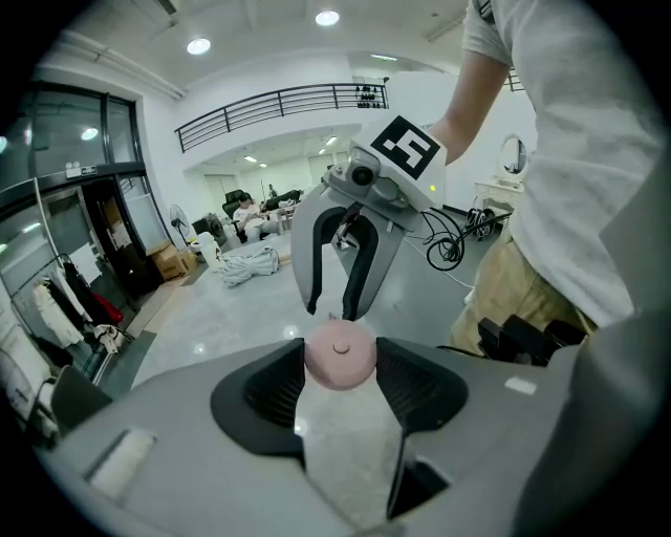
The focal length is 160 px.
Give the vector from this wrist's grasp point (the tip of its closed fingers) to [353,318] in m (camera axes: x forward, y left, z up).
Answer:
(0.005, -0.005, 0.012)

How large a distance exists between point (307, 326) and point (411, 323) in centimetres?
99.9

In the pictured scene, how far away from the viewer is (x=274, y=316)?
366 millimetres

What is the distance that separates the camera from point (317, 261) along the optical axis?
0.117 metres

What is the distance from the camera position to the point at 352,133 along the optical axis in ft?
13.996

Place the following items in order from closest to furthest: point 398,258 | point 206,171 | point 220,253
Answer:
point 220,253 → point 398,258 → point 206,171

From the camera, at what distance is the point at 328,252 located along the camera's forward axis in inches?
23.64

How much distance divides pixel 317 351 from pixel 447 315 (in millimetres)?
1313

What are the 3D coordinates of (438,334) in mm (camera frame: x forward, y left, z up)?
(931, -704, -488)

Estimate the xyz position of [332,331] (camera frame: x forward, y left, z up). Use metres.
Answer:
(0.103, 0.003, -0.047)

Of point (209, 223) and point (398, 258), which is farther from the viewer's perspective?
point (209, 223)

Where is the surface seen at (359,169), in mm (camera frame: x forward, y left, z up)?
(111, -17, 73)

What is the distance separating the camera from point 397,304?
1.228 m

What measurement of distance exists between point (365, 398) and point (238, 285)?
51.6 centimetres

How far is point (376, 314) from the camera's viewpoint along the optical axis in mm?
1194

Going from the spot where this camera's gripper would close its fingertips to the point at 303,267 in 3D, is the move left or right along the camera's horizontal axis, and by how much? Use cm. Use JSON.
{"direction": "left", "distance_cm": 3.3}

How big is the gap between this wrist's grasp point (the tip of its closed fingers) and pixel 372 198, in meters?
0.114

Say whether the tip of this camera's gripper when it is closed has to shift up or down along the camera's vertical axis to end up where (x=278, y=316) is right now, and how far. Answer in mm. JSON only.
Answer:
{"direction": "down", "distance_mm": 75}

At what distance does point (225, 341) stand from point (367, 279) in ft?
1.269

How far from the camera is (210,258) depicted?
59.9 cm

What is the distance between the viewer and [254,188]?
4.945 meters

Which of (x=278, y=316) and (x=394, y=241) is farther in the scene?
(x=278, y=316)

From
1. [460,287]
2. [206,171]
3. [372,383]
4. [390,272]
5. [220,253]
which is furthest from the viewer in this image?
[206,171]

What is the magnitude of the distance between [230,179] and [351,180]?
6.736 metres

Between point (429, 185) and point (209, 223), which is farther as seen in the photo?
point (209, 223)

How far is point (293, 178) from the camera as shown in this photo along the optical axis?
5.208m

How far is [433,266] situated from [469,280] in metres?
0.380
